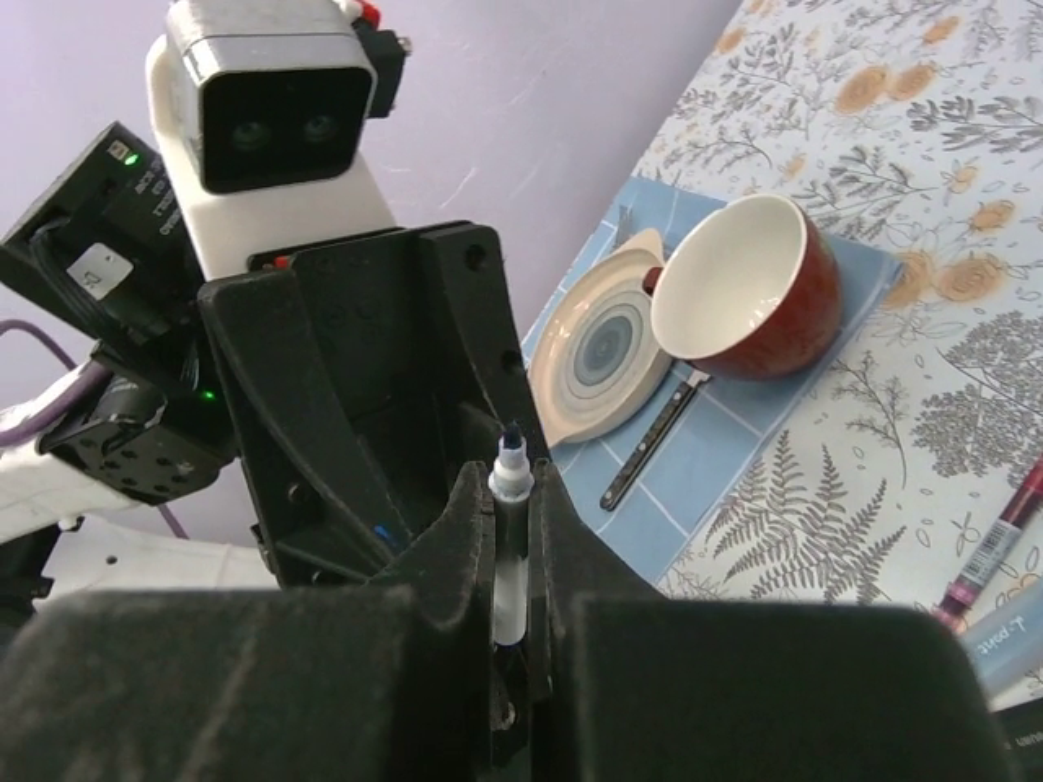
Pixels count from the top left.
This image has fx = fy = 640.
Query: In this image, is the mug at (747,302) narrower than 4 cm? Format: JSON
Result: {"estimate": false}
